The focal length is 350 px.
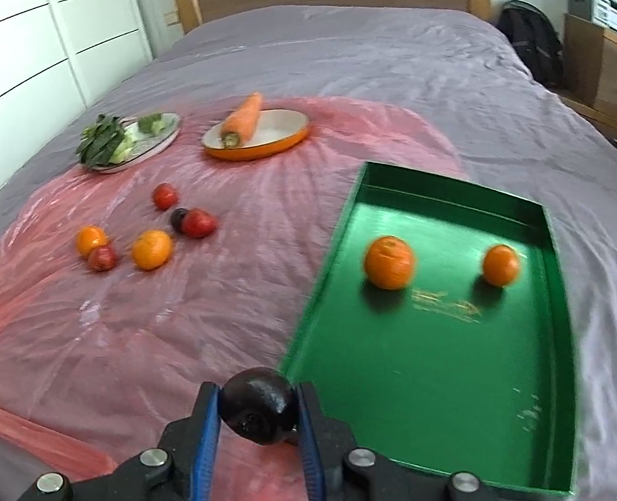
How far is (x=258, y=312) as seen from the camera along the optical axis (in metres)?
0.279

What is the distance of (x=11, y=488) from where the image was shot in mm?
159

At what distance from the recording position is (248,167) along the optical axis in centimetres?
45.4

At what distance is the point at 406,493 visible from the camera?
6.1cm

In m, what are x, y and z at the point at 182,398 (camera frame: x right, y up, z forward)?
(-0.090, -0.107, 0.224)

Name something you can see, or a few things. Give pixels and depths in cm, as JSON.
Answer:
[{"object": "green tray", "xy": [425, 368], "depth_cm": 23.8}, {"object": "dark plum", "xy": [258, 397], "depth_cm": 10.3}]

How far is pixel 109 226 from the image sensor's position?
1.303 ft

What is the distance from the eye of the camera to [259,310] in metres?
0.281

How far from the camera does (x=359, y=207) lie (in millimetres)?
371

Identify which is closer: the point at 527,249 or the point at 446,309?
the point at 446,309

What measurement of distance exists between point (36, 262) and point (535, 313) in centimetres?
56.9

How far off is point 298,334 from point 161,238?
0.631 ft

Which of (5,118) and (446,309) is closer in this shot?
(446,309)

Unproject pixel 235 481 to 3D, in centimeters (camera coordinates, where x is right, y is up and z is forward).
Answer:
(-4.2, -14.3, 17.9)

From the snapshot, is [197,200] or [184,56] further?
[184,56]

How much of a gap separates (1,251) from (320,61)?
0.863 m

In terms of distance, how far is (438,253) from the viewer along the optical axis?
0.321 m

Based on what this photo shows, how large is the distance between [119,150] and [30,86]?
92.9cm
